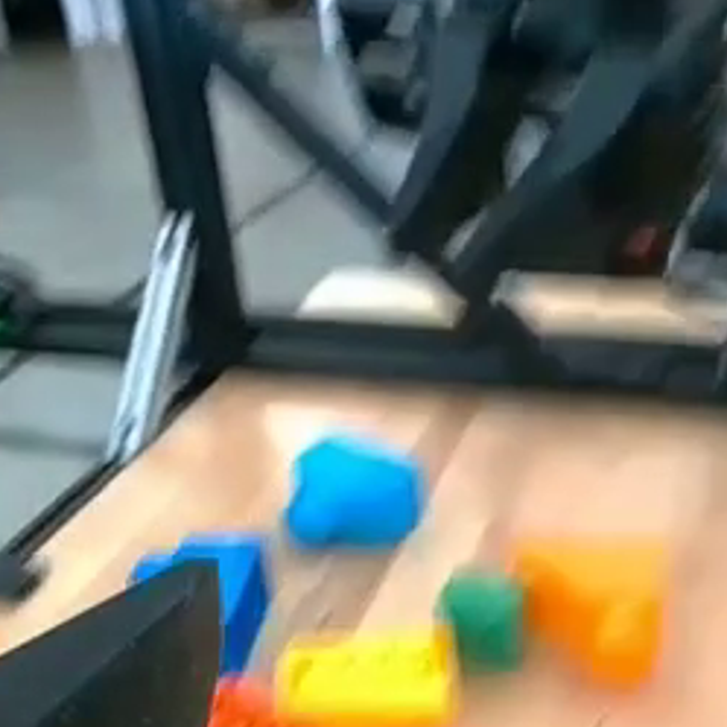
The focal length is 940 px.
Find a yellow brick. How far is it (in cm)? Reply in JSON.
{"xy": [366, 687], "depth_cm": 35.2}
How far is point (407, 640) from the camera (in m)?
0.368
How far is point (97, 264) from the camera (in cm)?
302.1
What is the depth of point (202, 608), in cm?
9.8
